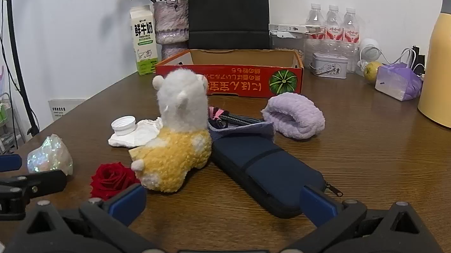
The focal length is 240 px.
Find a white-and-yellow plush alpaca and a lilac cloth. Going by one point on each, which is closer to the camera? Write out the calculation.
White-and-yellow plush alpaca: pixel (175, 149), depth: about 23.8 cm
Lilac cloth: pixel (295, 116), depth: about 32.1 cm
Comparison: 23.8 < 32.1
Answer: white-and-yellow plush alpaca
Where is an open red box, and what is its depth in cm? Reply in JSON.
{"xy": [229, 84], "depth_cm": 49.6}
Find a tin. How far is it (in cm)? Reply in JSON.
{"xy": [330, 65], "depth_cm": 63.4}
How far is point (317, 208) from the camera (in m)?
0.106
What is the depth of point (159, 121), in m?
0.373
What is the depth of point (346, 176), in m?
0.258
